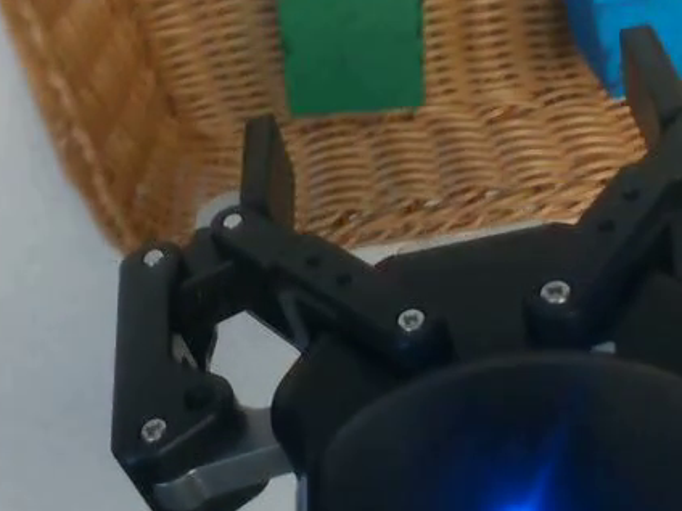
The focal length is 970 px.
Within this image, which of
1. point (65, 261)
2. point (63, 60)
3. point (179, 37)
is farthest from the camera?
point (65, 261)

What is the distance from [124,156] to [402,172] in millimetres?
110

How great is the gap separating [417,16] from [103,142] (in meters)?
0.13

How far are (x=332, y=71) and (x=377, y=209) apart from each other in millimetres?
66

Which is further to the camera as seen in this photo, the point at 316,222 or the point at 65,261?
the point at 65,261

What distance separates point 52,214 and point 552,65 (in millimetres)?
230

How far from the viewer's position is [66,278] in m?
0.47

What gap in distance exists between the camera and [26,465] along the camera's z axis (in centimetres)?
53.5

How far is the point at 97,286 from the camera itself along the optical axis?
46.9 centimetres

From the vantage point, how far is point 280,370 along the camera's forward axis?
0.50 metres

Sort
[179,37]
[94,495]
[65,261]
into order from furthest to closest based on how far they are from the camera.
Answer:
[94,495]
[65,261]
[179,37]

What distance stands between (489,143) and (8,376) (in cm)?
27.4

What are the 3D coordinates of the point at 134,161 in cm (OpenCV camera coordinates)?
(-8.2, -3.7, 38.4)

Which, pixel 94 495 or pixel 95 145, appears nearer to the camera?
pixel 95 145

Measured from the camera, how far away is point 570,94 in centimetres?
40.2

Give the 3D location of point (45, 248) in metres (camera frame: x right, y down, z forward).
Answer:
(-0.138, -0.003, 0.455)

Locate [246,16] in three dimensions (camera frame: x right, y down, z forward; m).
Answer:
(-0.037, -0.094, 0.380)

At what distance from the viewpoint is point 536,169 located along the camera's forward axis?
1.257 feet

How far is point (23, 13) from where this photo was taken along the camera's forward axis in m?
0.32

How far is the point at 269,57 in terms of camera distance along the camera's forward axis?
390 mm

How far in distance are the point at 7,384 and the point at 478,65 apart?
289 millimetres

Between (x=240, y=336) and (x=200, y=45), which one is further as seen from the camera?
(x=240, y=336)

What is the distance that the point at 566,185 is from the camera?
1.238 feet
